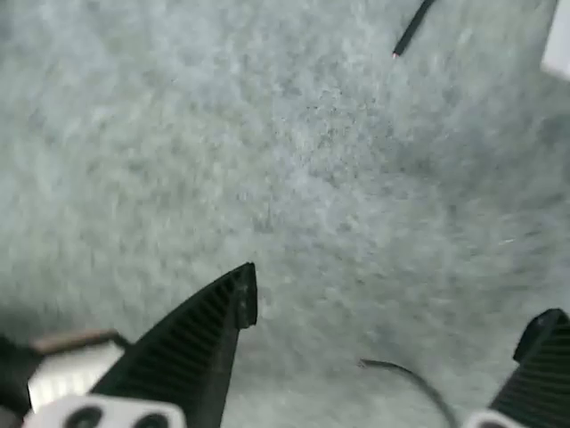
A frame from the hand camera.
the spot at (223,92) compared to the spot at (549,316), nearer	the spot at (549,316)
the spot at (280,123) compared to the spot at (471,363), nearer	the spot at (280,123)
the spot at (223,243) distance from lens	20 centimetres
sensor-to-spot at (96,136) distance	18 centimetres
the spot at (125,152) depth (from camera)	18 centimetres
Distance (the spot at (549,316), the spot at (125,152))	17 centimetres
